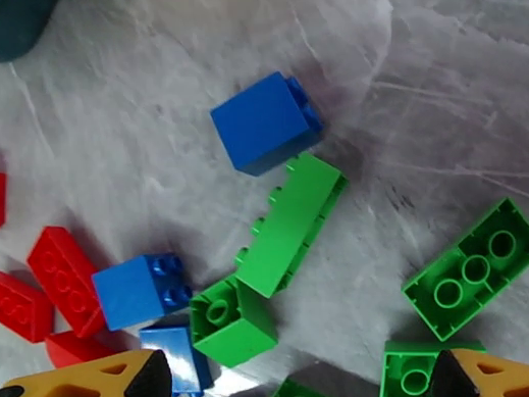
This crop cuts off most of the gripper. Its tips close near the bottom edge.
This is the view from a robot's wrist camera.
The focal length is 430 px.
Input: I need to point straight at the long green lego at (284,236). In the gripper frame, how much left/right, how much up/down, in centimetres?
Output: left 0.7 centimetres, then down 2.8 centimetres
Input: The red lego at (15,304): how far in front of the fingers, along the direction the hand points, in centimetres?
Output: 10.3 centimetres
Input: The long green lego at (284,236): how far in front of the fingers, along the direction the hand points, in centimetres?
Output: 9.1 centimetres
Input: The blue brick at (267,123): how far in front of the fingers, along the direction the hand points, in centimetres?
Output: 12.0 centimetres
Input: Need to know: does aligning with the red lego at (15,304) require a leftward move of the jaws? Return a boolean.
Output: true
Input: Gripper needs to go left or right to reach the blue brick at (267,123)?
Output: left
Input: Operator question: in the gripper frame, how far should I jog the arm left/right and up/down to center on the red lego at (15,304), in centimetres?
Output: left 19.3 centimetres, then down 10.9 centimetres
